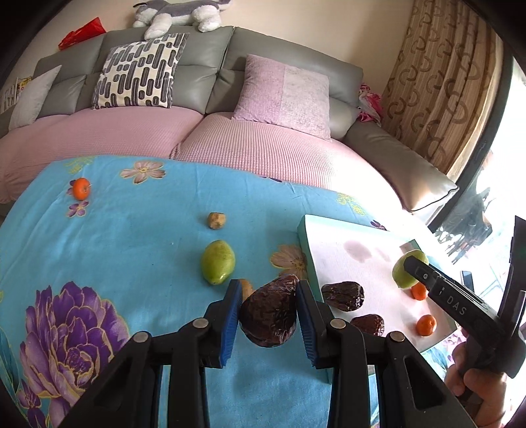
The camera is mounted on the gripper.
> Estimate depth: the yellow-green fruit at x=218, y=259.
About 20.4 cm.
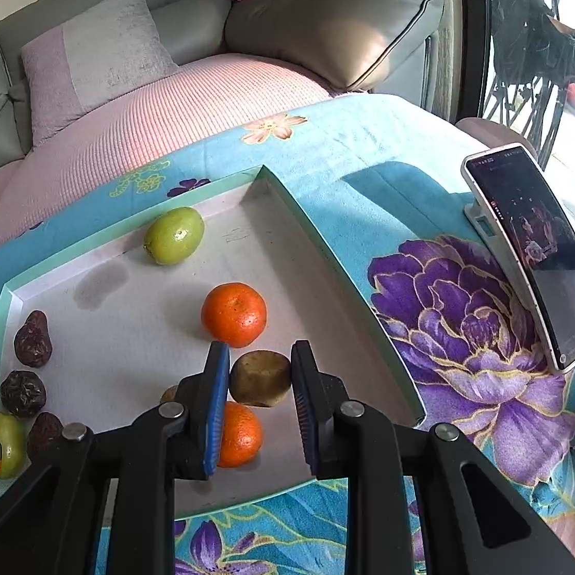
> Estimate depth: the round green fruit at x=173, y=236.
About 22.9 cm.
